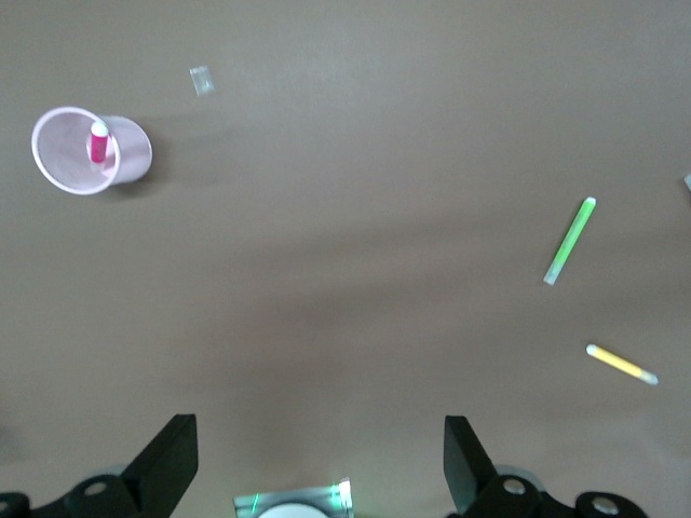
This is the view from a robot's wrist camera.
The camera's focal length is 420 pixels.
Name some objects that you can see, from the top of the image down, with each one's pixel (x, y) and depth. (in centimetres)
- clear plastic piece: [201, 78], 51.8 cm
- pink marker: [99, 133], 43.6 cm
- white plastic cup: [61, 137], 47.2 cm
- green marker: [585, 210], 57.8 cm
- yellow marker: [625, 366], 65.2 cm

